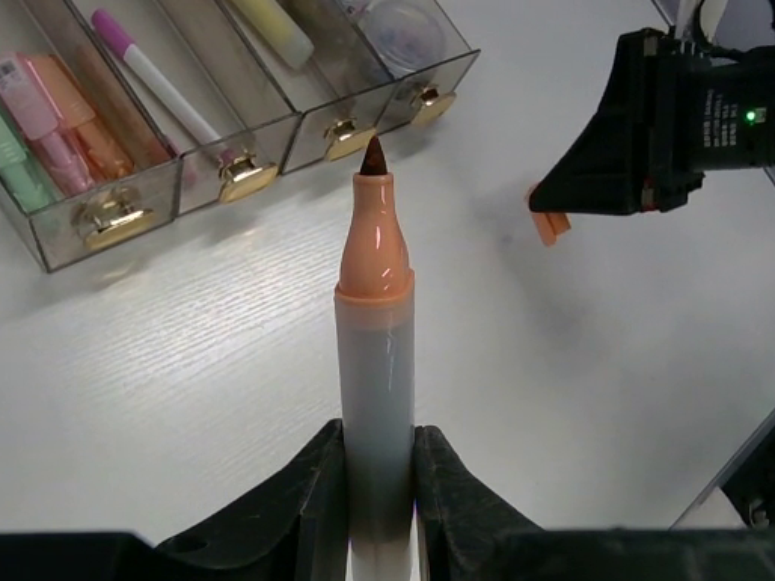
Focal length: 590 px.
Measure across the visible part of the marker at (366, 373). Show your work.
Physical size ≈ 1.5 cm
Endpoints: (340, 373), (413, 373)
Size in the image = 413 − 340 = 73 px
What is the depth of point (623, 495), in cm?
43.8
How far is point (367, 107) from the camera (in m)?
0.39
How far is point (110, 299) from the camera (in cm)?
33.1
